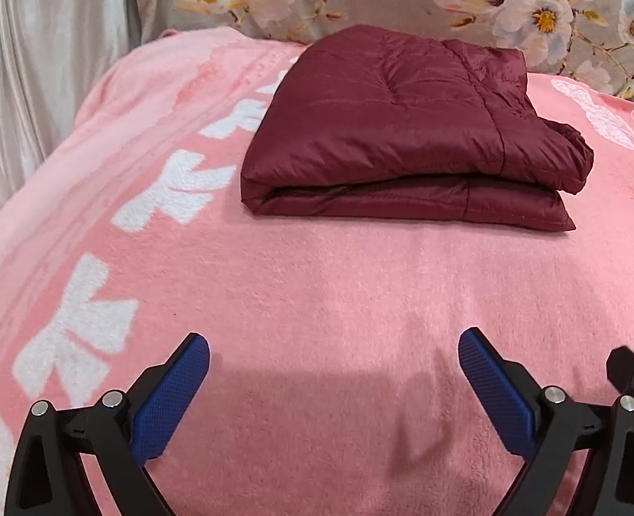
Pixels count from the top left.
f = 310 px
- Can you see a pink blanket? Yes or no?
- Yes
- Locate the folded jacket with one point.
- 402,138
